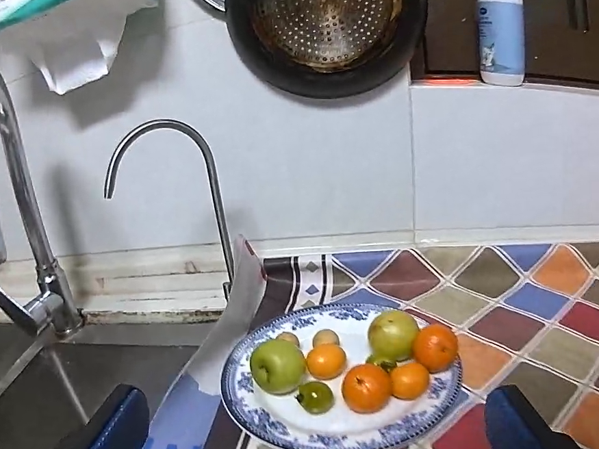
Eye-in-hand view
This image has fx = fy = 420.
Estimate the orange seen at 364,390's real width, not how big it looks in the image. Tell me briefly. Roughly 0.040 m.
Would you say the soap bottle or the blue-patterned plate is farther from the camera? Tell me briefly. The soap bottle.
